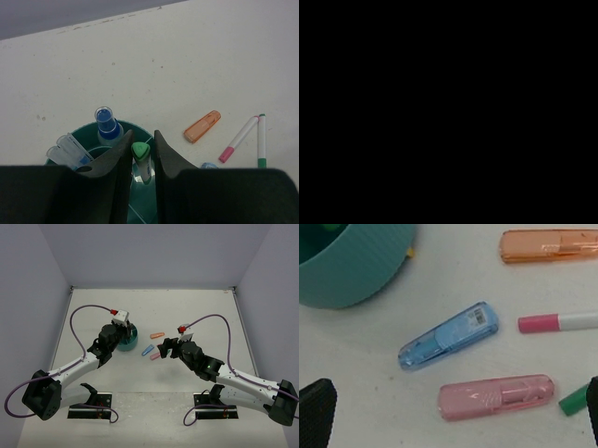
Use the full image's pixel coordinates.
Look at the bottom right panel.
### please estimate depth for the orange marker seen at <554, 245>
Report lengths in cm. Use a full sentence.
The z-distance from the camera to the orange marker seen at <554, 245> is 32.6 cm.

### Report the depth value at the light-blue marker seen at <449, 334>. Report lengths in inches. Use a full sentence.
From the lens, the light-blue marker seen at <449, 334> is about 13.1 in away.

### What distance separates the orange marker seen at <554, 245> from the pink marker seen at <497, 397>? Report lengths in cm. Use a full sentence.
The vector from the orange marker seen at <554, 245> to the pink marker seen at <497, 397> has a length of 12.5 cm.

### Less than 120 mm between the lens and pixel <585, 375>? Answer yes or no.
no

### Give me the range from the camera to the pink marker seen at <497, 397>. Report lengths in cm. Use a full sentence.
From the lens, the pink marker seen at <497, 397> is about 30.6 cm away.

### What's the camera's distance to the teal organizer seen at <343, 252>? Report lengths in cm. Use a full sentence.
The range from the camera to the teal organizer seen at <343, 252> is 30.4 cm.

